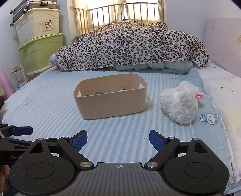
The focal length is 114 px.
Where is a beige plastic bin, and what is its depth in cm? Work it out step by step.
Pixel: (111, 104)
Opposite edges: (75, 101), (146, 91)
Span in the image = sqrt((146 - 75)^2 + (101 - 91)^2) = 72 px
True span: about 27.3 cm
Depth = focal length * true span / span in the image = 114 * 27.3 / 72 = 43.2 cm
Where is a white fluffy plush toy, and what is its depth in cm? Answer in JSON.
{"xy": [180, 104], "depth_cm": 36.8}
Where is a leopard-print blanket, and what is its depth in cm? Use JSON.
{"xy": [132, 45], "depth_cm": 77.1}
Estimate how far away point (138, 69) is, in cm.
93.0
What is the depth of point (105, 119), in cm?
45.5
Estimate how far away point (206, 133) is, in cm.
32.7
